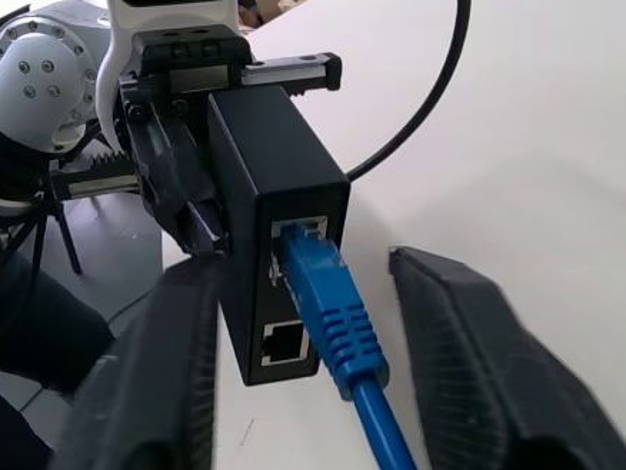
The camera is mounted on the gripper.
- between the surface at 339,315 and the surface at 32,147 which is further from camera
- The surface at 32,147
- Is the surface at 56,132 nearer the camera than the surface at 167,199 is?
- No
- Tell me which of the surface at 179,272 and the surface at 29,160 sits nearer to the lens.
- The surface at 179,272
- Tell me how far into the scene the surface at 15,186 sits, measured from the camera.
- Around 273mm
